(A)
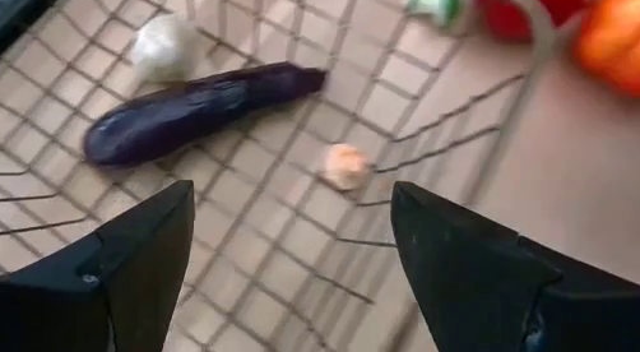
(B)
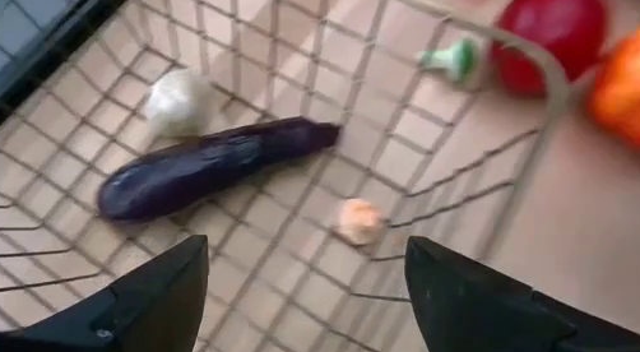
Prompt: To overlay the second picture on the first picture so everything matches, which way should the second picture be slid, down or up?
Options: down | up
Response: up

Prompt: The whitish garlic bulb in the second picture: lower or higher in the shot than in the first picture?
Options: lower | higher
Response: lower

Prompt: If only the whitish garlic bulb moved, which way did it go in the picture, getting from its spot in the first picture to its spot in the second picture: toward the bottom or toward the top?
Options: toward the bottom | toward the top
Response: toward the bottom

